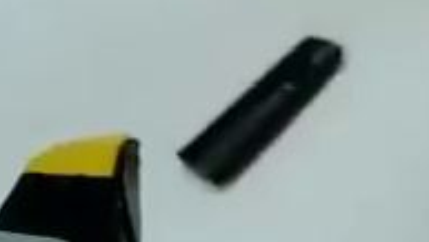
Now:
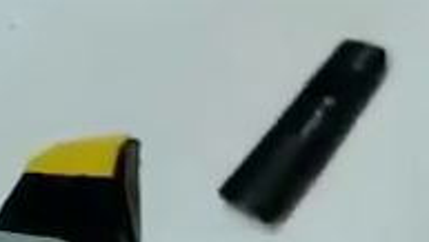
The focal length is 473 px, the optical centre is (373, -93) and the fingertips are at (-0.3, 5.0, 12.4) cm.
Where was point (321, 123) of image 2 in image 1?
[278, 104]
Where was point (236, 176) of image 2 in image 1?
[196, 143]
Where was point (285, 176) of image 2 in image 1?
[241, 146]
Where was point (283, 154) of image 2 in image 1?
[240, 127]
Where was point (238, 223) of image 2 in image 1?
[195, 185]
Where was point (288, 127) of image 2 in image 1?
[246, 105]
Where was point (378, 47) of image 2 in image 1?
[336, 45]
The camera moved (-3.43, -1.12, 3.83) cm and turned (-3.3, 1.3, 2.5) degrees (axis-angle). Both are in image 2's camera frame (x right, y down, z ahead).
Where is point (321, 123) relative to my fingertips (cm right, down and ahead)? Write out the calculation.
In image 1: (278, 104)
Lens distortion: large, but it has little effect on this depth
With the camera's turn undone = (278, 104) rotated by (3.3, -1.3, -2.5) degrees = (277, 78)
Parallax in y = 78 - 123 = -45 px
Pixels from centre = 78 - (-93) = 171 px
Depth = (focal length · move down - pixels from centre · move ahead) / parallax = (473 · (-1.12) - 171 · 3.83) / (-45) = (-529.76 - 654.93) / (-45) = -1184.69 / (-45) = 26.3 cm
Right of the camera ≈ -3.1 cm
Down from the camera ≈ 12.9 cm
Offset = (right, down, depth) - fingertips = (-3.1, 12.9, 26.3) - (-0.3, 5.0, 12.4) = (-2.8, 7.9, 13.9) cm
Would closing now pinch that exact spot? no
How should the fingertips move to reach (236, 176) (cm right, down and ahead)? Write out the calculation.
In image 1: (196, 143)
Lens distortion: large, but it has little effect on this depth
With the camera's turn undone = (196, 143) rotated by (3.3, -1.3, -2.5) degrees = (198, 119)
Parallax in y = 119 - 176 = -57 px
Pixels from centre = 119 - (-93) = 212 px
Depth = (focal length · move down - pixels from centre · move ahead) / parallax = (473 · (-1.12) - 212 · 3.83) / (-57) = (-529.76 - 811.96) / (-57) = -1341.72 / (-57) = 23.5 cm
Right of the camera ≈ -8.0 cm
Down from the camera ≈ 15.6 cm
Offset = (right, down, depth) - fingertips = (-8.0, 15.6, 23.5) - (-0.3, 5.0, 12.4) = (-7.7, 10.6, 11.1) cm
Would closing now pinch that exact spot? no
